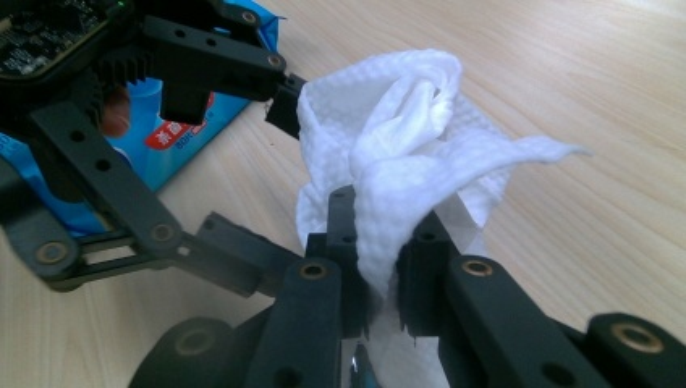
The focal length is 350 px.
Estimate the camera's range to the surface at [403, 196]. Answer in mm. Leave out the unit. -> 72
Please compute the straight-line distance between the surface at [295, 369] and the surface at [173, 164]. Answer in mm. Leave out the unit. -> 233
Compared to the surface at [295, 369], how much farther from the lens is the surface at [141, 214]? Answer in mm. Leave out the unit. -> 43
How far away from the viewer does the surface at [304, 57] sit? Answer in mm. Leave out the unit. -> 303
